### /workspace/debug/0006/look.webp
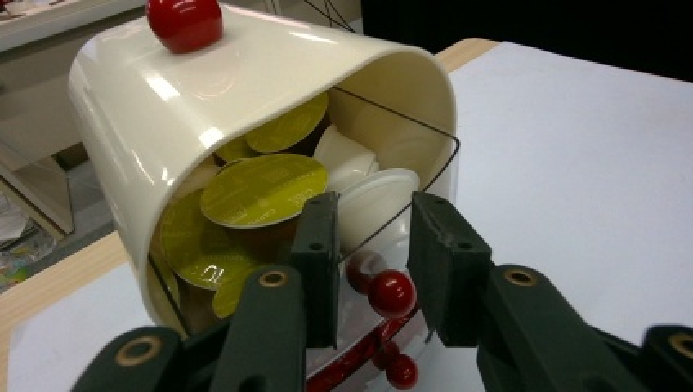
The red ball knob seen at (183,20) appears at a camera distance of 4.8in.
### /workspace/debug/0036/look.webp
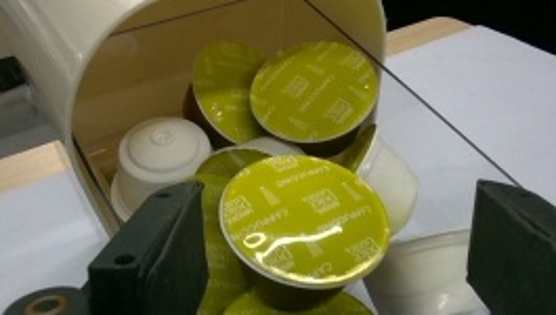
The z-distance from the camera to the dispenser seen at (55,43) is 5.8in.
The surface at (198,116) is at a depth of 8.0in.
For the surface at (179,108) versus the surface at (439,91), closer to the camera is the surface at (179,108).
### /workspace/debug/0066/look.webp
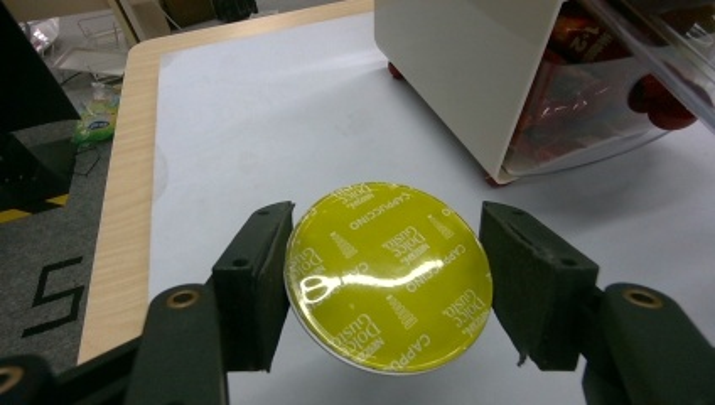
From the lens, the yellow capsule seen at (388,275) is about 3.5in away.
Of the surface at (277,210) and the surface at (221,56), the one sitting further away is the surface at (221,56).
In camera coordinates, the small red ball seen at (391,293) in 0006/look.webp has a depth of 4.1in.
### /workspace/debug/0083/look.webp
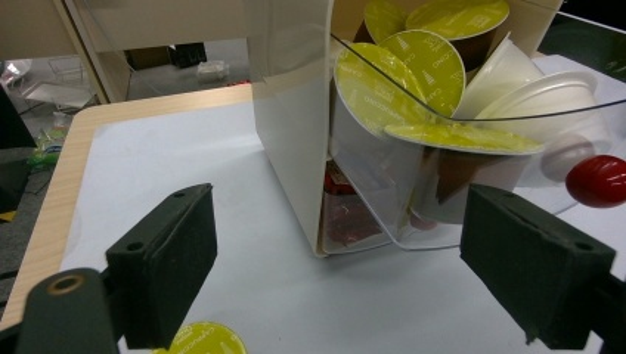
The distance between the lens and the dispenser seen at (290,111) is 7.5in.
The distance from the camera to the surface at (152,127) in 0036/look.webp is 7.7in.
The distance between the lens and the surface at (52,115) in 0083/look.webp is 60.2in.
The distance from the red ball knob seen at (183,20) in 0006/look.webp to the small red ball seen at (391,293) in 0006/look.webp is 4.6in.
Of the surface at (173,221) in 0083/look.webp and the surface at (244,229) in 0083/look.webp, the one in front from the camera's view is the surface at (173,221) in 0083/look.webp.
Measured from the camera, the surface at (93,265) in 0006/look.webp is 15.1in away.
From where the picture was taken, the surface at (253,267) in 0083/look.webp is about 9.1in away.
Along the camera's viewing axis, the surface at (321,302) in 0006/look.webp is 3.0in out.
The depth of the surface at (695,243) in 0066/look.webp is 6.8in.
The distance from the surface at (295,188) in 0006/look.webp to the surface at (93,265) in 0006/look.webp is 13.6in.
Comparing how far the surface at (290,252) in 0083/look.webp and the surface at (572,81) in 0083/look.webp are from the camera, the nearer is the surface at (572,81) in 0083/look.webp.
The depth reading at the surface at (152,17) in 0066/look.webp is 59.6in.
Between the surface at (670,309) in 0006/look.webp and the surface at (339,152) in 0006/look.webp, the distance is 9.8in.
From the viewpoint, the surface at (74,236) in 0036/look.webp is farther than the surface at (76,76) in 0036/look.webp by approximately 8.7in.
